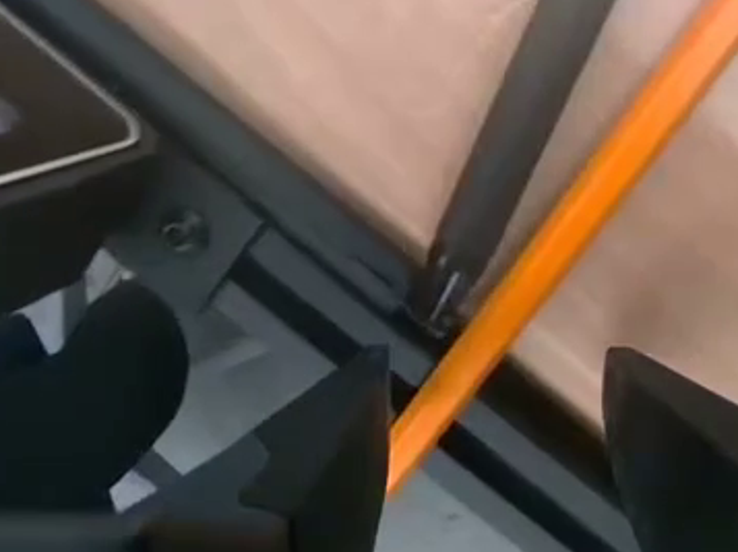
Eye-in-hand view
Q: If you want to line up with the black frame bar located at <292, 203>, is it a left or a right move?
A: left
Q: Given the gripper's current pointing direction, how far ahead of the fingertips is the black frame bar located at <292, 203>?
A: 8 mm
Q: Up or down in the image to point at the black frame bar located at <292, 203>?
A: up
